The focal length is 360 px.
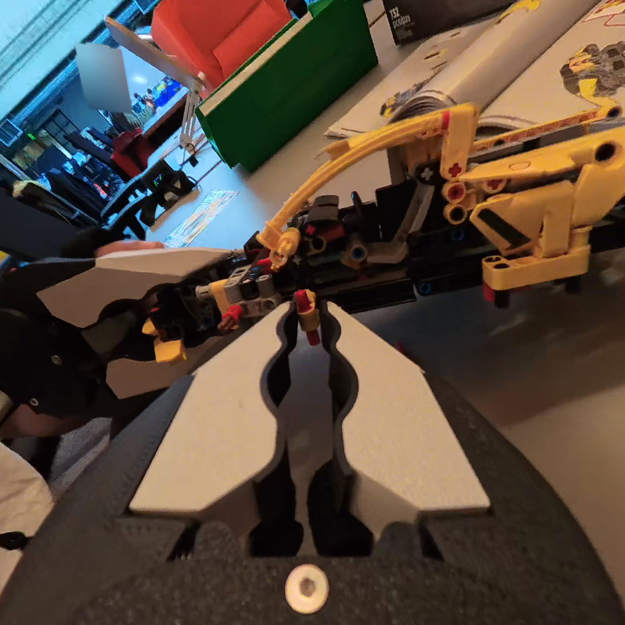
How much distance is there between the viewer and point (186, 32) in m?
0.948

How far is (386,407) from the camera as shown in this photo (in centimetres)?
8.3

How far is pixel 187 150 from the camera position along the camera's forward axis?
108.5 centimetres

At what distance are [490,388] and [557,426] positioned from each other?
3.0 centimetres

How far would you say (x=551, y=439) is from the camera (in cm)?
13.3

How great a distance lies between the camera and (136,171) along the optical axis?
2966 mm

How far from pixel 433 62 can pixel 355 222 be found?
0.411 meters

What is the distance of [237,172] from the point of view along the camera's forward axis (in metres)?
0.658

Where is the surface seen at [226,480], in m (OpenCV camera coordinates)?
(-0.016, 0.033, 0.066)

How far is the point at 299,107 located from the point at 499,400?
558 millimetres

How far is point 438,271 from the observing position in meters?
0.149

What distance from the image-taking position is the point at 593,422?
0.426ft

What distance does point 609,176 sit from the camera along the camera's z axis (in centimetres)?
11.4

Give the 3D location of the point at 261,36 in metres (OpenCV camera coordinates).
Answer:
(-0.134, -0.713, 1.006)

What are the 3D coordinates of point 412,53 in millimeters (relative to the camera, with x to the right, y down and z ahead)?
(139, -352, 525)

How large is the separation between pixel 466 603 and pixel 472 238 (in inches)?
4.99
